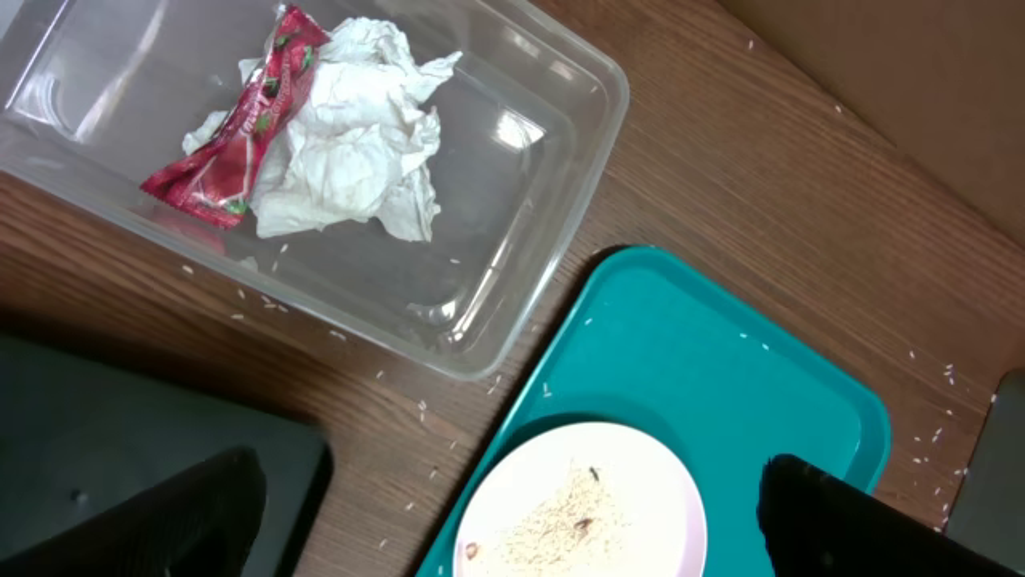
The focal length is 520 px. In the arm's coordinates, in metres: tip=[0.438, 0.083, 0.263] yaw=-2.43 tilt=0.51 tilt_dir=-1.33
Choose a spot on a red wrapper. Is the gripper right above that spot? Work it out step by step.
Red wrapper: at (204, 185)
Going straight down, the gripper lands at: (426, 352)
Error right in the image ≈ -0.122 m
Error up in the image ≈ 0.090 m
Image right, in the arm's axes = (cos(yaw), sin(yaw)) = (cos(-2.43), sin(-2.43)) = (-0.757, -0.653)
Image up, in the arm's axes = (-sin(yaw), cos(yaw)) = (0.653, -0.757)
Move = error right × image right + error up × image up = -0.122 × (-0.757, -0.653) + 0.090 × (0.653, -0.757) = (0.151, 0.012) m
New position = tip + move = (0.438, 0.083) + (0.151, 0.012) = (0.589, 0.095) m
Length of the move = √(0.151² + 0.012²) = 0.151 m
Lined up (within 0.02 m)? 0.151 ≥ 0.02, so no
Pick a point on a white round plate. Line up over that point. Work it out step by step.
White round plate: at (638, 465)
Going straight down, the gripper lands at: (426, 352)
Error right in the image ≈ 0.162 m
Error up in the image ≈ -0.096 m
Image right, in the arm's axes = (cos(yaw), sin(yaw)) = (cos(-2.43), sin(-2.43)) = (-0.757, -0.653)
Image up, in the arm's axes = (-sin(yaw), cos(yaw)) = (0.653, -0.757)
Move = error right × image right + error up × image up = 0.162 × (-0.757, -0.653) + (-0.096) × (0.653, -0.757) = (-0.185, -0.033) m
New position = tip + move = (0.438, 0.083) + (-0.185, -0.033) = (0.253, 0.050) m
Length of the move = √((-0.185)² + (-0.033)²) = 0.188 m
Lined up before the move (within 0.02 m)? 0.188 ≥ 0.02, so no
